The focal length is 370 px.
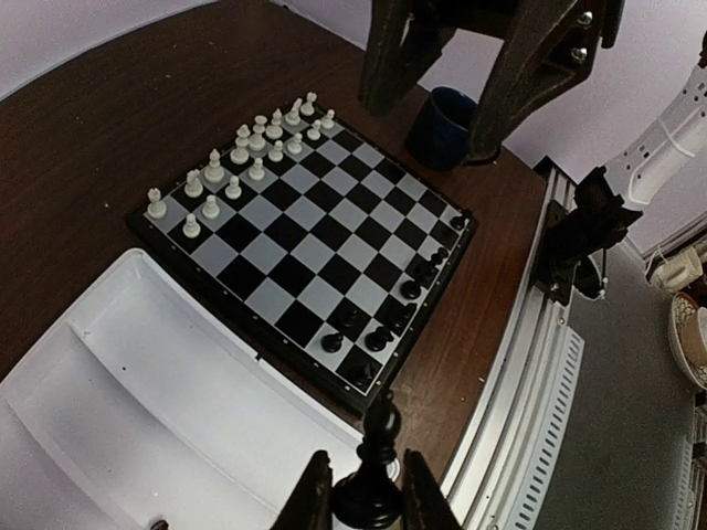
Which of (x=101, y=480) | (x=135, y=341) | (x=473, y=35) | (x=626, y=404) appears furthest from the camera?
(x=473, y=35)

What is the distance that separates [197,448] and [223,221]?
0.199 meters

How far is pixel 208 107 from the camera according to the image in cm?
40.3

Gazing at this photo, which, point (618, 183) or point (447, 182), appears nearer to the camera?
point (618, 183)

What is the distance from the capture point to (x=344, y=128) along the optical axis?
17.31 inches

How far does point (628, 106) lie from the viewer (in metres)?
0.485

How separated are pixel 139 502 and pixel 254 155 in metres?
0.342

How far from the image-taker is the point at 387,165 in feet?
1.424

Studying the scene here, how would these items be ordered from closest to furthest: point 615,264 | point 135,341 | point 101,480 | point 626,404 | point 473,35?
point 101,480 < point 135,341 < point 626,404 < point 473,35 < point 615,264

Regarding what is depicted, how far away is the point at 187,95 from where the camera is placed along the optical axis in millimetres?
401

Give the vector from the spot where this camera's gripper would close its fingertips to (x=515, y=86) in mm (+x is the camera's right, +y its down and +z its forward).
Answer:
(44, -109, 2)

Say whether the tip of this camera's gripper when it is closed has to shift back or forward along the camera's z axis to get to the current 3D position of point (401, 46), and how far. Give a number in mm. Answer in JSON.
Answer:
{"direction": "forward", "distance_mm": 31}

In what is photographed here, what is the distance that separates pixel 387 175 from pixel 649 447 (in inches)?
21.55

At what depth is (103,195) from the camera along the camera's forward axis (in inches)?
12.01

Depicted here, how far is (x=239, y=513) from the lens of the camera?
0.757 feet

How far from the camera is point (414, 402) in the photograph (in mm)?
327

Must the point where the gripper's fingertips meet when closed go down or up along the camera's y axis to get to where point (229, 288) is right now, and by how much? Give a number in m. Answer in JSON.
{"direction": "up", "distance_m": 0.042}

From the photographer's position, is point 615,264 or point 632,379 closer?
point 632,379

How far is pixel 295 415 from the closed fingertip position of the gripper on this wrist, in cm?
20.6

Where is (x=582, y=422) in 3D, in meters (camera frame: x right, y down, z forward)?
(0.270, 0.180, 0.380)

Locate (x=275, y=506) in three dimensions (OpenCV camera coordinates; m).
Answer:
(-0.067, 0.177, 0.243)

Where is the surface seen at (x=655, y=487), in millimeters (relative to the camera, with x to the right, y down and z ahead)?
(436, 315, 374)

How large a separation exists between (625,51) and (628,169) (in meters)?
0.282

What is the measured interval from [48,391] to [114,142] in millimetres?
271

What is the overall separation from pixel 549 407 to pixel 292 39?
26.20 inches

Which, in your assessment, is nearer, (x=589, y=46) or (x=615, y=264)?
(x=589, y=46)

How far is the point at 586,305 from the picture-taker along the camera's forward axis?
18.68 inches
